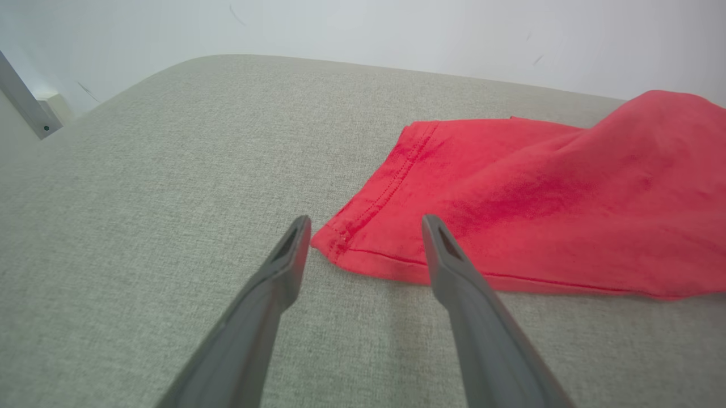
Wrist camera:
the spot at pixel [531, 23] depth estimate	46.2 cm
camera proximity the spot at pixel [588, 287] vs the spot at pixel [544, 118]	the spot at pixel [588, 287]
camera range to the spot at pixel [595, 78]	50.4 cm
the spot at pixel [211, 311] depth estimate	13.6 cm
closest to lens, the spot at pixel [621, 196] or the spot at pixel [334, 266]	the spot at pixel [334, 266]
